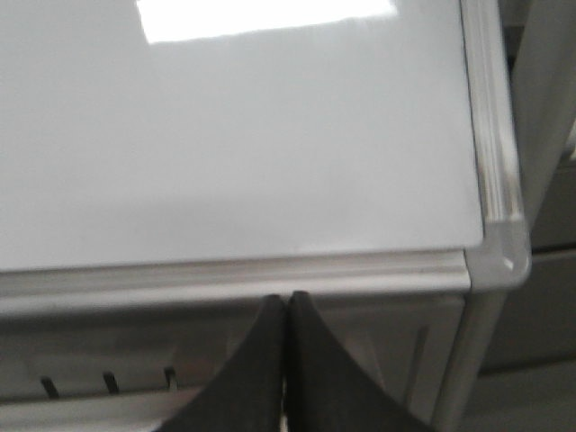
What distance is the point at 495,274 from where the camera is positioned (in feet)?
0.64

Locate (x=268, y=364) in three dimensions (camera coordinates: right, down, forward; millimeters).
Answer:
(-4, 28, 79)

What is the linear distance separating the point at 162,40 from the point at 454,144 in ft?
0.47

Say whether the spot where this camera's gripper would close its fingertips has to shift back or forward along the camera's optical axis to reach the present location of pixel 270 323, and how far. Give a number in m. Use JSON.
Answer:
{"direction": "back", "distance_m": 0.023}

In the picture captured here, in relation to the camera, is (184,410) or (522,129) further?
(522,129)

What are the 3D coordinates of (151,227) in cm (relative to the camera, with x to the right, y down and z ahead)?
(-6.2, 0.9, 19.6)

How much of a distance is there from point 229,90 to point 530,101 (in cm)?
13.9

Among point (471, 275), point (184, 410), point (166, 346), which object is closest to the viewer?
point (184, 410)

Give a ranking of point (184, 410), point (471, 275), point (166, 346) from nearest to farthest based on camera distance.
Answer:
point (184, 410) < point (471, 275) < point (166, 346)

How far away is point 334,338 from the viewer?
8.9 centimetres

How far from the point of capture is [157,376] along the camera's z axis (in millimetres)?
298

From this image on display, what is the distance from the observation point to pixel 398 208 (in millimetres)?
202

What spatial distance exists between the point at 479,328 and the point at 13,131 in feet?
0.87

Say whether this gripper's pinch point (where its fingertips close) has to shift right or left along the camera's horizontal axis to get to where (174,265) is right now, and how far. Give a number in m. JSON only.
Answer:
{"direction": "left", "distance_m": 0.052}

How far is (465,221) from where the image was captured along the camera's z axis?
0.20m

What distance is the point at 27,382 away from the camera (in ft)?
0.96

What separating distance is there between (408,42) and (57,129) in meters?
0.17

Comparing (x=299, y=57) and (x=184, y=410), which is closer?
(x=184, y=410)

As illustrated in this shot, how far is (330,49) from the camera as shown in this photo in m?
0.21

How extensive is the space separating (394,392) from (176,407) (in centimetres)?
15.4

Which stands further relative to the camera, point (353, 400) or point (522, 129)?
point (522, 129)

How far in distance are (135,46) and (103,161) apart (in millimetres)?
55

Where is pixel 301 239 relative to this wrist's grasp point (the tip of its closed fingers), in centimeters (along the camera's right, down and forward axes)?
(0.4, -1.7, 8.1)

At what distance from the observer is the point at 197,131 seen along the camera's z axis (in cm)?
20.2

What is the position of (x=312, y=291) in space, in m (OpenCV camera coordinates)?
(0.009, 0.037, 0.193)

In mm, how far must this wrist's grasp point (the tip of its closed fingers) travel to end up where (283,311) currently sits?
19

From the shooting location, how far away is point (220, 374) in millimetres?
76
